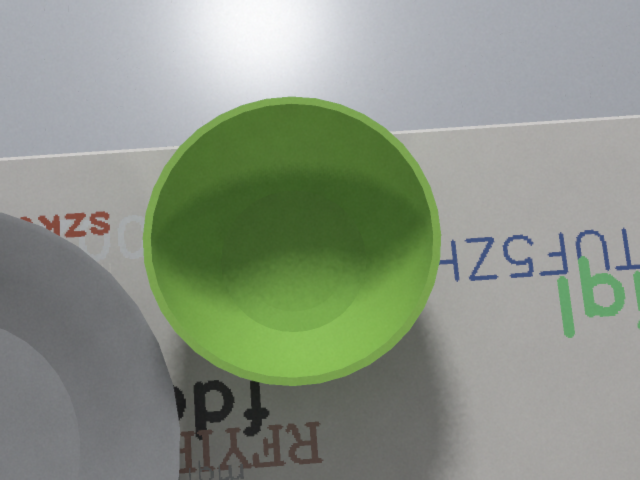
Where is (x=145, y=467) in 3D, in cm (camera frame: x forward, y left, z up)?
(39.2, 6.6, -8.6)

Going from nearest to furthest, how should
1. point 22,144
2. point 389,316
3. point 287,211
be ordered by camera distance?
point 389,316 < point 287,211 < point 22,144

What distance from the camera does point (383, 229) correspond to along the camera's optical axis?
42.2 cm

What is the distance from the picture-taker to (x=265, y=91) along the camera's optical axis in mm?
1406

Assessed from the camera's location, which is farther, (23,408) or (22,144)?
(22,144)

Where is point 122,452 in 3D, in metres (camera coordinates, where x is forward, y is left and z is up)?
(0.399, 0.076, -0.081)

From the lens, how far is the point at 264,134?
417 millimetres

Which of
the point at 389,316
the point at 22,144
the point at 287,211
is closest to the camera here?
the point at 389,316

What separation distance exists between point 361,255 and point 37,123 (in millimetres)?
1055

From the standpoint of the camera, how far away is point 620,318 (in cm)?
42.6

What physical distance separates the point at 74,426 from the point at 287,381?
0.310 feet

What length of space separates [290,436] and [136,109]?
1043 mm

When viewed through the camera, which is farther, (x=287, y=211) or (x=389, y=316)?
(x=287, y=211)

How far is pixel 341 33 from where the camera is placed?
1.428m

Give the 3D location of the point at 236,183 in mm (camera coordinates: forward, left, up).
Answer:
(426, 34, 23)

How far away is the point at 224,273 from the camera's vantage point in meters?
0.425

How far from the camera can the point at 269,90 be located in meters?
1.406

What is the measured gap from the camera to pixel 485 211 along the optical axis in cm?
43.7

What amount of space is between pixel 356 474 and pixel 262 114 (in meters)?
0.146

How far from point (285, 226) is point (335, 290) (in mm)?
34

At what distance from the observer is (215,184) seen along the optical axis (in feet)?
1.380

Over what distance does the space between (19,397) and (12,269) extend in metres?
0.051
